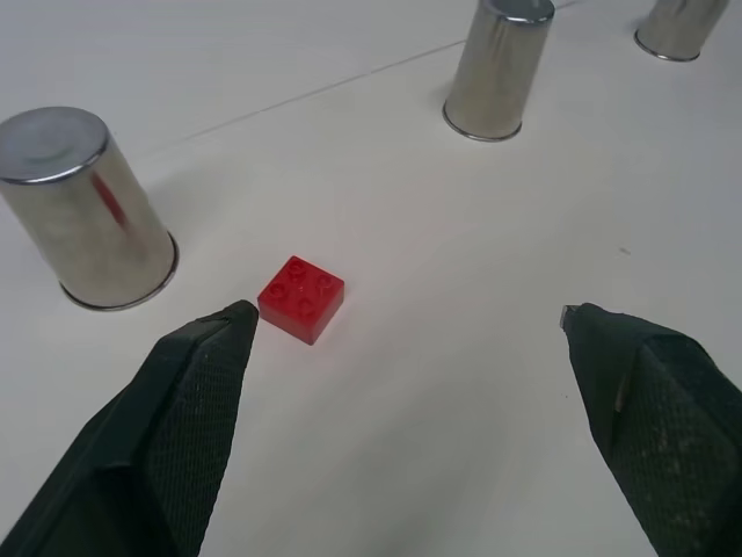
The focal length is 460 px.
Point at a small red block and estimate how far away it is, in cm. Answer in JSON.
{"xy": [303, 296], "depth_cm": 22.1}
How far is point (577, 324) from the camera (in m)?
0.094
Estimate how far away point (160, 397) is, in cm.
6.3
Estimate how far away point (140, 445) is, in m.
0.057
